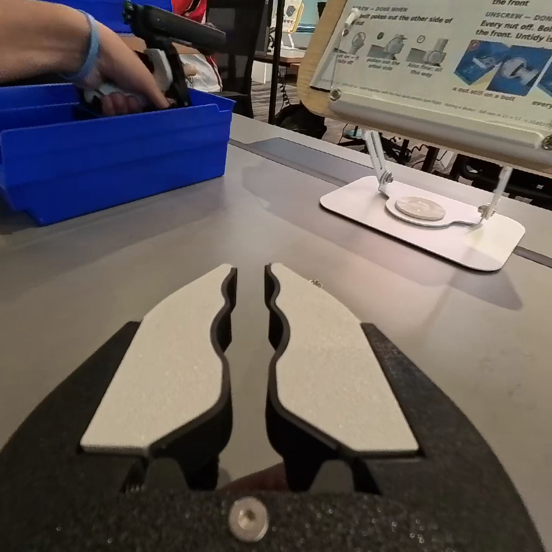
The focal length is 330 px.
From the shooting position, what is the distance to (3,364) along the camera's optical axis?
207mm

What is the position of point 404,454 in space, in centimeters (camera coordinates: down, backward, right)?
(3.4, -6.3, 2.4)

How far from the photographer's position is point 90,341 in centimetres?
23.1

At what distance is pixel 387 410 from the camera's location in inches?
2.78

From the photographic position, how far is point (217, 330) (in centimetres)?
9.2

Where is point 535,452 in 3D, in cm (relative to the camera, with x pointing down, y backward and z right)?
(10.7, -20.4, 15.4)

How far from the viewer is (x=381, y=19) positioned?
353 millimetres

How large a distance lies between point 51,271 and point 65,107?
31.9 cm

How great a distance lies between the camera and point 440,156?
8.605ft

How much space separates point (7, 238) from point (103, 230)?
0.307 ft

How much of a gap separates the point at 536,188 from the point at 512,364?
1591 mm

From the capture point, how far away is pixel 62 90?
1.523ft

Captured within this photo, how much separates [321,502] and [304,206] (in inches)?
16.62

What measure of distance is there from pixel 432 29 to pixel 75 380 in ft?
1.324

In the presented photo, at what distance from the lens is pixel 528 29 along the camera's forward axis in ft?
0.952

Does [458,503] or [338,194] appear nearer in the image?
[458,503]

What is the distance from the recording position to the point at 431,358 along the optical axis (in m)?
0.255

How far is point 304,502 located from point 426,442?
0.029 m

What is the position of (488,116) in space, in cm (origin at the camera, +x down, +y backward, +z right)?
(-13.3, -29.9, 17.7)
